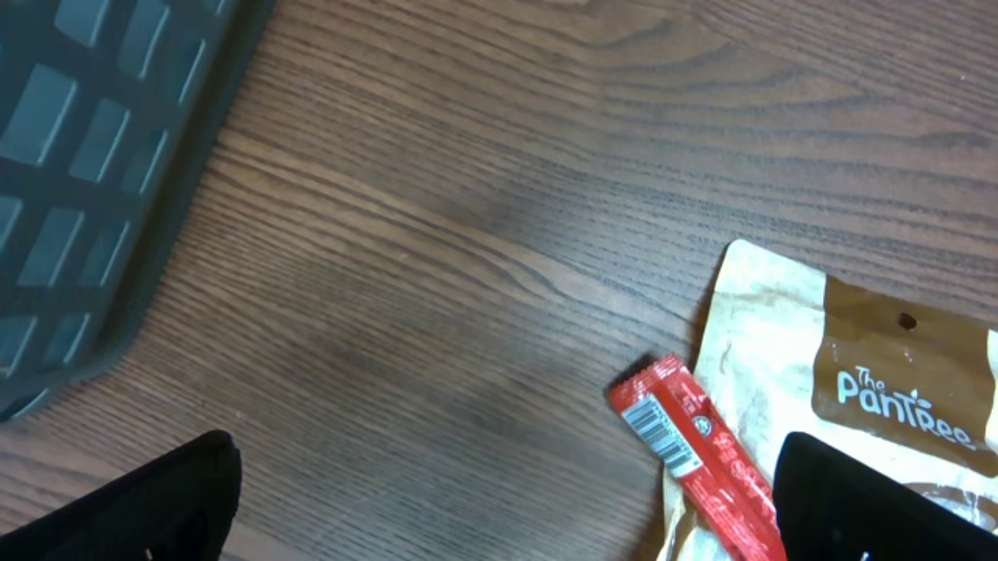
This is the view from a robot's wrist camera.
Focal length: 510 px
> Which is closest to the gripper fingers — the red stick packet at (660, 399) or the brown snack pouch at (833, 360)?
The red stick packet.
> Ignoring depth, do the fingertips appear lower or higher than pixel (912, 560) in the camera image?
Higher.
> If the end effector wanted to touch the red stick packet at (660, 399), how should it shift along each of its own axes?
Right: 6.6 cm, down: 6.1 cm and forward: 9.3 cm.
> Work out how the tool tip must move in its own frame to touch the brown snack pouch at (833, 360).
Right: 13.3 cm, down: 4.4 cm and forward: 9.6 cm.
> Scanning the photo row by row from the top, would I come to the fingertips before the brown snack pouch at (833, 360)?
No.
